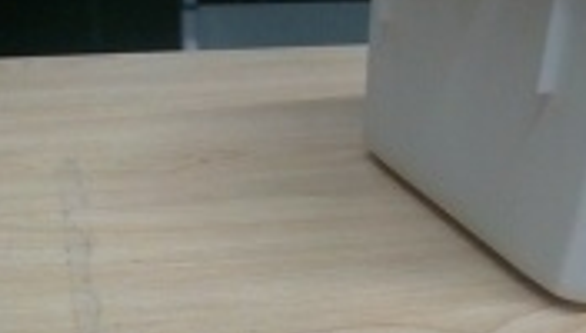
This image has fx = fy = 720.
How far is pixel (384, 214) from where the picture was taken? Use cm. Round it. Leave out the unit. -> 30
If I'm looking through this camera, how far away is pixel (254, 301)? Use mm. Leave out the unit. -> 238
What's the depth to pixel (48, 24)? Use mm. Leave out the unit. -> 1498
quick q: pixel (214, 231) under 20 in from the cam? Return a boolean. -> true
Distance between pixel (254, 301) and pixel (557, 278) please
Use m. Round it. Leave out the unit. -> 0.10
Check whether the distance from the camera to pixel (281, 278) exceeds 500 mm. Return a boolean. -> false
